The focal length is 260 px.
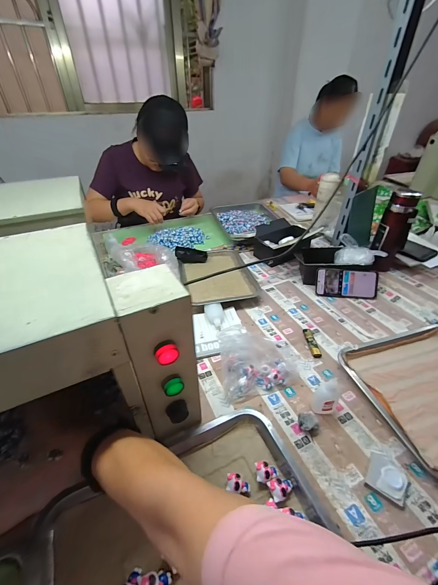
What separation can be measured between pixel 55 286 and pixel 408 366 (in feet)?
2.165

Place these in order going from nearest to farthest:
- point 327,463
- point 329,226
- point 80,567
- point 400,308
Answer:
point 80,567
point 327,463
point 400,308
point 329,226

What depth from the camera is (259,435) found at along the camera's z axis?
1.412ft

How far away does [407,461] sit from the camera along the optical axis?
407 millimetres

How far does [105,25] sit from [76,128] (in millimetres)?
566

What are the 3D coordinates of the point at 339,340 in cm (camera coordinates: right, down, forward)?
(28.2, 11.2, 60.7)

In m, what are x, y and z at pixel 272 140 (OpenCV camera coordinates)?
(0.432, -1.239, 2.122)

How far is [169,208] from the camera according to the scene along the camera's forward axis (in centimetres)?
113.0

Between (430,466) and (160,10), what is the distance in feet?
7.526

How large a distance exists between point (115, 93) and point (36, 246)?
1769 mm

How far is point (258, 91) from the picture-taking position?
1.988m

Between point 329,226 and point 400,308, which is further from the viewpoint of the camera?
point 329,226

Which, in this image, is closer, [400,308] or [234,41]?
[400,308]

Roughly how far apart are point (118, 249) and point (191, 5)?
1838mm

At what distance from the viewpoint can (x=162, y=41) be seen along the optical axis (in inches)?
62.71

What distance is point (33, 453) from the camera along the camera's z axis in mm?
394

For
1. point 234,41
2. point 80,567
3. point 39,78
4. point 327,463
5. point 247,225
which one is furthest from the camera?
point 234,41

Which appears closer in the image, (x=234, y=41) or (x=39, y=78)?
(x=39, y=78)

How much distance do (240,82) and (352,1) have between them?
0.796m

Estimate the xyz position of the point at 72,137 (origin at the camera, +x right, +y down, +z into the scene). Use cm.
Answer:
(-89.7, -94.7, 159.2)

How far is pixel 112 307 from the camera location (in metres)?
0.274

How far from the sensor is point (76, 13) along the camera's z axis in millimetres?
1399

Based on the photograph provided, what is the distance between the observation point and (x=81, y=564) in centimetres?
31.7
